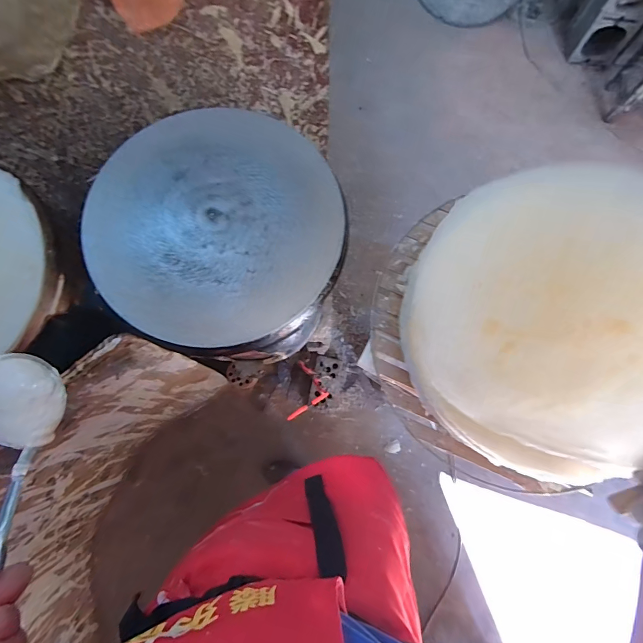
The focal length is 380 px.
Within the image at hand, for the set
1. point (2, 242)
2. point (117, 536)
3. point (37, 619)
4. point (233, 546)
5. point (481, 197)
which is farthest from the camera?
point (117, 536)

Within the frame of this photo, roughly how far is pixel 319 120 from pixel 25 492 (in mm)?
1085

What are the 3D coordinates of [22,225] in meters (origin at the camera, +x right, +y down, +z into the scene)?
(-0.605, -0.194, 0.771)

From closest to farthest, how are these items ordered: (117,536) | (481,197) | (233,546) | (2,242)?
(233,546) < (481,197) < (2,242) < (117,536)

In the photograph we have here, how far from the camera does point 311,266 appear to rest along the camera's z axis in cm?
56.1

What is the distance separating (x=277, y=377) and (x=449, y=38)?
1.68 meters

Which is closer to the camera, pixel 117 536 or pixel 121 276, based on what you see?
pixel 121 276

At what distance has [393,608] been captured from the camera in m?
0.40

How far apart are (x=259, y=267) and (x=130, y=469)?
3.607 ft

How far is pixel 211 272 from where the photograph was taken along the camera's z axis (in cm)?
55.6

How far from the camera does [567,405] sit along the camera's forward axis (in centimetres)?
43.2

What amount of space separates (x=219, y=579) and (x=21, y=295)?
77.5 centimetres

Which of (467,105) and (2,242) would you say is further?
(467,105)

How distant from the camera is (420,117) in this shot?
164.6 cm

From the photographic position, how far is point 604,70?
179.5cm

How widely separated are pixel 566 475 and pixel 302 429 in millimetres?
1009

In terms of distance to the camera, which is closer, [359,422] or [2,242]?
[2,242]

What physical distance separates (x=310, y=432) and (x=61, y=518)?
0.75 meters

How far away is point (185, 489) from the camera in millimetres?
1335

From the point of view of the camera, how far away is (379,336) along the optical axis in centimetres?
59.4

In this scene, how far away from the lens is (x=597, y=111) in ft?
5.64

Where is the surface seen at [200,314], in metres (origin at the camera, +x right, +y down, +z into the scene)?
(-0.174, -0.010, 0.547)

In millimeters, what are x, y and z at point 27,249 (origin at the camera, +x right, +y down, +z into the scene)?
(-610, -149, 793)
